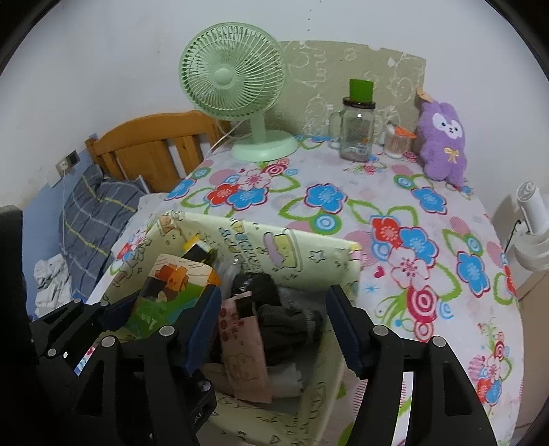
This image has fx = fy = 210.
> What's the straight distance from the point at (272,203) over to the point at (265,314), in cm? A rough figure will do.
23cm
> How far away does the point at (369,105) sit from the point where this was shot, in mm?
334mm
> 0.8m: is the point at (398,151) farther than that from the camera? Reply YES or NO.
NO
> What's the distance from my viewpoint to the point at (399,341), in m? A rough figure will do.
0.06m
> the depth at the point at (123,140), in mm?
708mm
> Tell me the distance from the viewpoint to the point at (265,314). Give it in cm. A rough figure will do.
16cm
